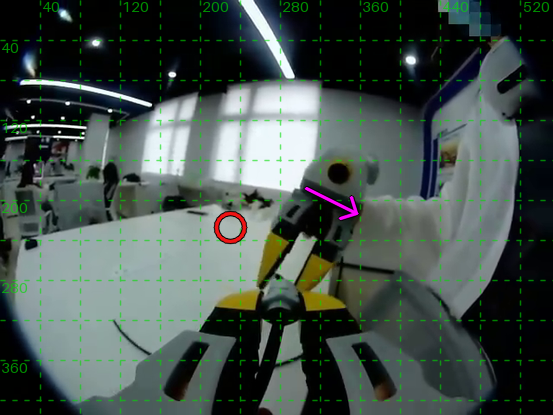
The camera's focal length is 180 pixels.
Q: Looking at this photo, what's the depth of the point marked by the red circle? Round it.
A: 44 in
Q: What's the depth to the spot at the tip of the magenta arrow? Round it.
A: 8 in
